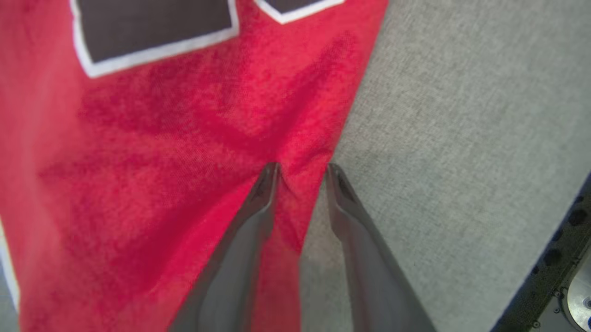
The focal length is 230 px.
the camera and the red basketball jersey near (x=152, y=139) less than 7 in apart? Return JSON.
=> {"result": true}
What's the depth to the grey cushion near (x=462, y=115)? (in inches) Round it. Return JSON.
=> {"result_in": 4}
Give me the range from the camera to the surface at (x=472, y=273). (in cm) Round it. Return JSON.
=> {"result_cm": 10}
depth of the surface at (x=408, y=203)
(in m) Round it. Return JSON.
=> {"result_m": 0.09}
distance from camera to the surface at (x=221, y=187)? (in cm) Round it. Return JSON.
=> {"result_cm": 10}
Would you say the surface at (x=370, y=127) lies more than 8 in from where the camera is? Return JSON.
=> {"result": false}
